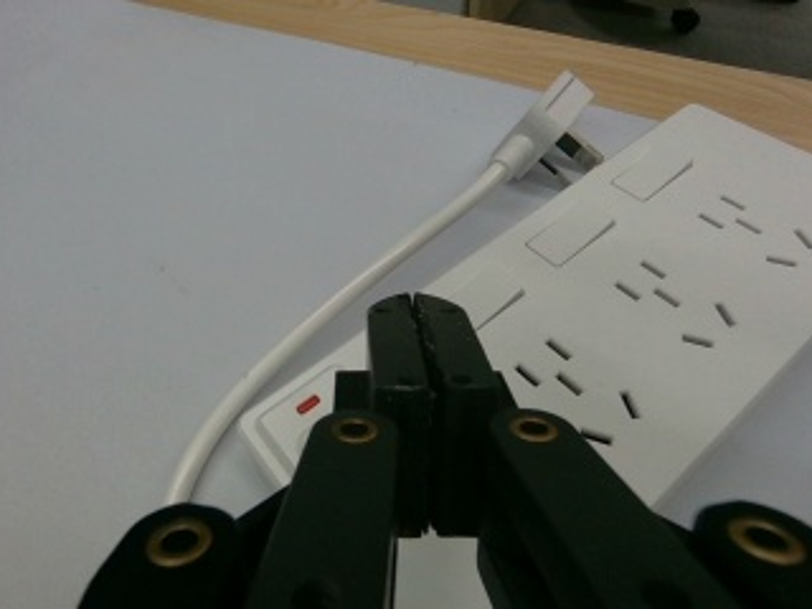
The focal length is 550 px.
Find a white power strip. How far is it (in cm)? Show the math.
Location: (666, 305)
Edge pixels: (586, 176), (778, 368)
Apparent size = √((778 − 586)² + (368 − 176)²) = 272 px
Actual size ≈ 8.5 cm
Distance = focal length × actual size / apparent size = 550 × 8.5 / 272 = 17.2 cm
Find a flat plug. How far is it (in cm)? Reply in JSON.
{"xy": [556, 115], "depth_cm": 20.5}
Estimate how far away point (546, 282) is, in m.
0.17
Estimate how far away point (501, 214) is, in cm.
22.3
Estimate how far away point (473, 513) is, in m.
0.08
